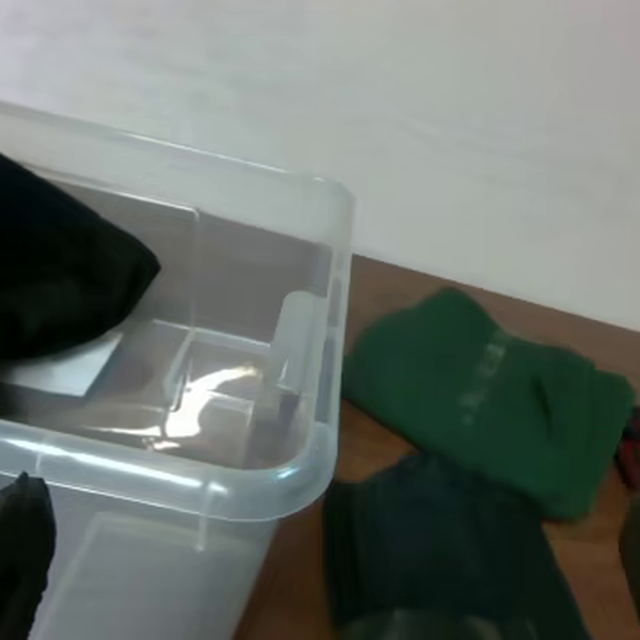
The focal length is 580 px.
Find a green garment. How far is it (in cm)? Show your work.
Location: (496, 400)
Endpoints: (366, 330), (610, 461)
Size in pixels = sqrt((610 - 366)^2 + (461 - 330)^2) = 277 px
Real size: about 17.5 cm
Distance from the camera = focal length * real size / size in pixels = 580 * 17.5 / 277 = 36.6 cm
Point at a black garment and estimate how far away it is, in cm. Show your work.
Location: (438, 548)
Endpoints: (326, 547), (550, 547)
Size in pixels = 550 - 326 = 224 px
Real size: about 10.9 cm
Distance from the camera = focal length * real size / size in pixels = 580 * 10.9 / 224 = 28.2 cm
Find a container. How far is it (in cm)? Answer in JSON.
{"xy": [169, 424], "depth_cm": 33.4}
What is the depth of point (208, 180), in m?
0.37
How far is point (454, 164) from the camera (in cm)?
55.8
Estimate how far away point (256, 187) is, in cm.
36.5
